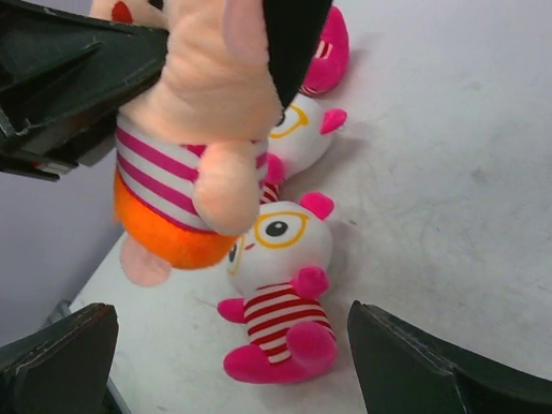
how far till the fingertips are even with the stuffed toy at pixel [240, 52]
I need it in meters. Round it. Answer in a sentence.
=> Moving straight along its axis, the tool tip reaches the level of the stuffed toy at pixel [240, 52] after 0.06 m.
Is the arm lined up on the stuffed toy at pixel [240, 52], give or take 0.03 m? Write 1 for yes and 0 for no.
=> 0
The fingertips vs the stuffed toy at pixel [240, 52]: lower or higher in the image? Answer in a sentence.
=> The fingertips are lower in the image.
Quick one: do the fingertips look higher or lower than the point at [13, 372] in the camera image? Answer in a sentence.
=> In the camera image, the fingertips appear higher than the point at [13, 372].
